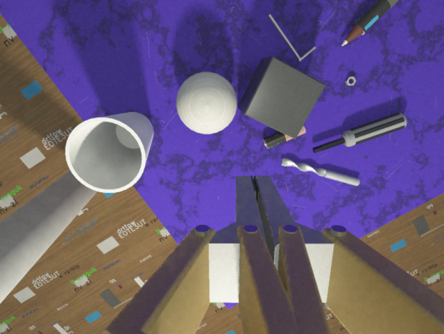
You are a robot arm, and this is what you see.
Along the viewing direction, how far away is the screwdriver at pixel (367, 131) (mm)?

approximately 357 mm

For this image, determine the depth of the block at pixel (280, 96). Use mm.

approximately 298 mm

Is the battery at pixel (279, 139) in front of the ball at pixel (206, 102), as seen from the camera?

no

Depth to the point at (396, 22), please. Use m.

approximately 0.341 m

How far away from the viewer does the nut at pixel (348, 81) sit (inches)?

approximately 13.9 in

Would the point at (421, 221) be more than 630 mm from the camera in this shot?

yes

